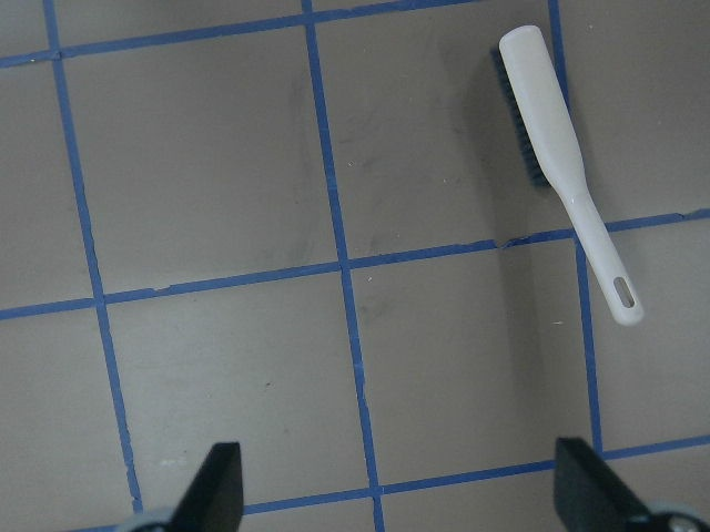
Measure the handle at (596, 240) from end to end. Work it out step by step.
Physical size ≈ 12.0 cm
Opposite edges: (576, 195), (633, 323)
Size in pixels = √((633 - 576)² + (323 - 195)²) = 140 px
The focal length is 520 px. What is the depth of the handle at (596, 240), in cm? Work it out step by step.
Depth = focal length × physical size / size in pixels = 520 × 12.0 / 140 = 44.6 cm
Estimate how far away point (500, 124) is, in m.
0.51
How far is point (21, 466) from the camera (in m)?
0.52
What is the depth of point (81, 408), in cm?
52.0
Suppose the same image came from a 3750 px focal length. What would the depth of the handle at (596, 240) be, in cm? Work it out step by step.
Depth = focal length × physical size / size in pixels = 3750 × 12.0 / 140 = 321.4 cm
